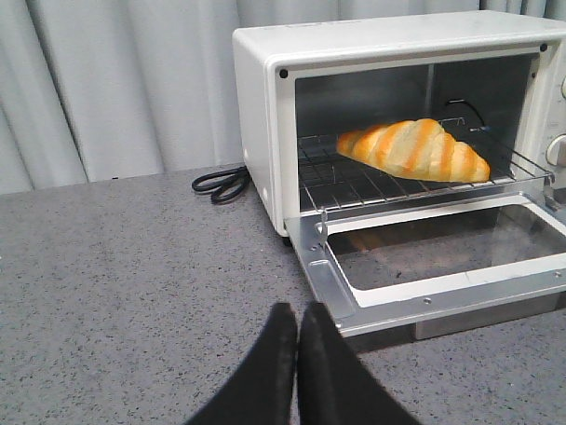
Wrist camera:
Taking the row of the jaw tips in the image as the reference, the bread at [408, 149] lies above it.
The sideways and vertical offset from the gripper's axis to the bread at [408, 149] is 4.3 inches to the right and 1.3 inches down.
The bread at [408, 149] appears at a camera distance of 17.3 inches.
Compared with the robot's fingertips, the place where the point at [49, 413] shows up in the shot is lower.
